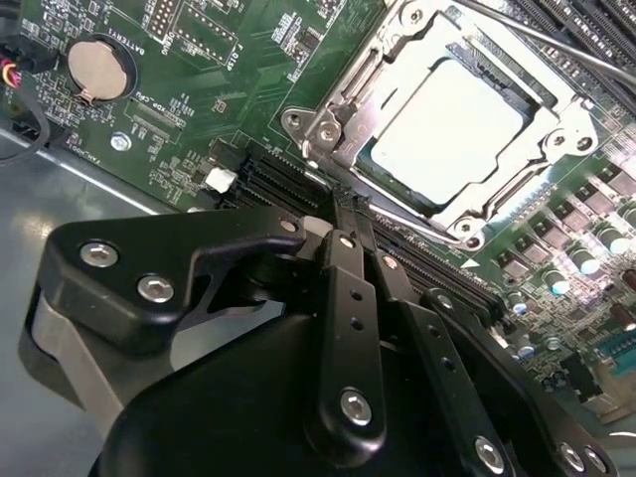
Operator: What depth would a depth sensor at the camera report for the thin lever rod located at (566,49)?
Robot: 128 mm
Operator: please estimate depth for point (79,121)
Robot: 151 mm
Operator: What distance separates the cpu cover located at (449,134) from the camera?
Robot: 139 mm
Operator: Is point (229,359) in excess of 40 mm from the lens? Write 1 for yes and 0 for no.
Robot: 1
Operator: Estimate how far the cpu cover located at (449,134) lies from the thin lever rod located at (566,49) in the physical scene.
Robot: 45 mm
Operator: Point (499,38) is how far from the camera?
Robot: 127 mm
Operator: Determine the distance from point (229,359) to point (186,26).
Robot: 115 mm
